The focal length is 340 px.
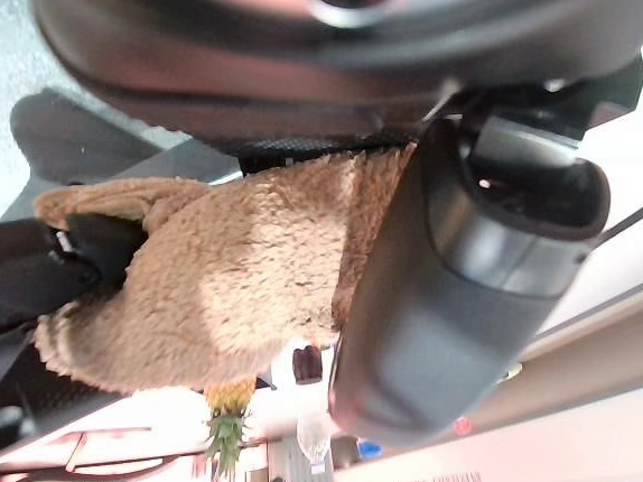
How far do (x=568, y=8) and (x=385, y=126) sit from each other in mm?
35

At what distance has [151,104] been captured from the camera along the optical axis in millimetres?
63

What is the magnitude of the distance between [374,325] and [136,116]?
0.213 ft

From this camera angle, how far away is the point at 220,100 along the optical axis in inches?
2.43

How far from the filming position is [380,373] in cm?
8.2

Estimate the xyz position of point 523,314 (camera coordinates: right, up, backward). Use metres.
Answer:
(0.037, -0.013, -0.061)

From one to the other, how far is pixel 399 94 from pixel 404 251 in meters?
0.029

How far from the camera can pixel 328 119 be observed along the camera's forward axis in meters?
0.066

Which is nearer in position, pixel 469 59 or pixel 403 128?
pixel 469 59

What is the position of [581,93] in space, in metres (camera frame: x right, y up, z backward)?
(0.042, 0.024, -0.053)

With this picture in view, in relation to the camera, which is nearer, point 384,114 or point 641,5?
point 641,5

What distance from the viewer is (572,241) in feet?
0.171

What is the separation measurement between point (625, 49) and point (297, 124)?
0.055 meters

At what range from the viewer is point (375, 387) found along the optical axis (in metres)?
0.085

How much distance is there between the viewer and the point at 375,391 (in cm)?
8.5

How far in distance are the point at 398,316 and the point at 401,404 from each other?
0.027 metres

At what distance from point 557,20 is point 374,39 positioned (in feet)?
0.080

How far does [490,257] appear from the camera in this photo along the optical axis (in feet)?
0.176

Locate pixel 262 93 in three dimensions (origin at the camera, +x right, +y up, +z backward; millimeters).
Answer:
(-10, 25, -59)

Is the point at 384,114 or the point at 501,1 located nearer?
the point at 501,1

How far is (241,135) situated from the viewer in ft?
0.244
